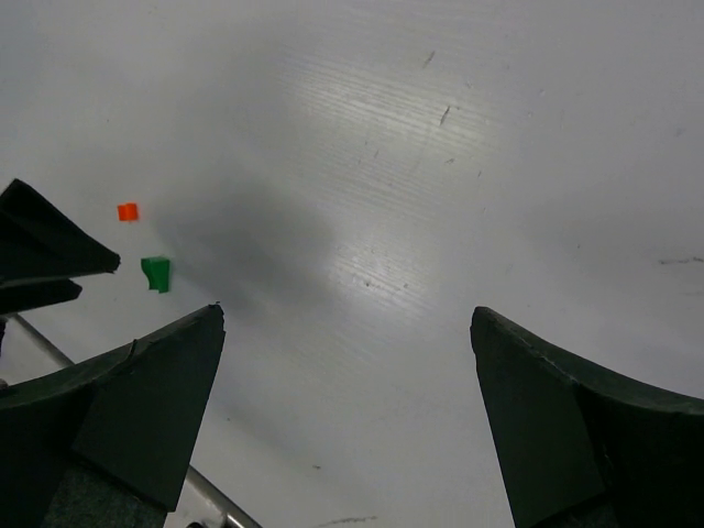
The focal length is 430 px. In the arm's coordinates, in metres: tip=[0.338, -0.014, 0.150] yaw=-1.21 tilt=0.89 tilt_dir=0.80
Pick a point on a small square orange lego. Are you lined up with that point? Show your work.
Small square orange lego: at (128, 213)
Going straight down, the gripper lands at: (459, 272)
Gap right in the picture ≈ -0.320 m
Gap up in the picture ≈ 0.041 m
Picture right, in the arm's axes = (cos(yaw), sin(yaw)) = (cos(-1.21), sin(-1.21)) = (0.353, -0.936)
Picture up, in the arm's axes = (-sin(yaw), cos(yaw)) = (0.936, 0.353)
Move = gap right × picture right + gap up × picture up = -0.320 × (0.353, -0.936) + 0.041 × (0.936, 0.353) = (-0.075, 0.314) m
Target = tip + move = (0.338, -0.014) + (-0.075, 0.314) = (0.263, 0.300) m
Distance to move = √((-0.075)² + 0.314²) = 0.323 m
Lined up (within 0.02 m)? 0.323 ≥ 0.02, so no
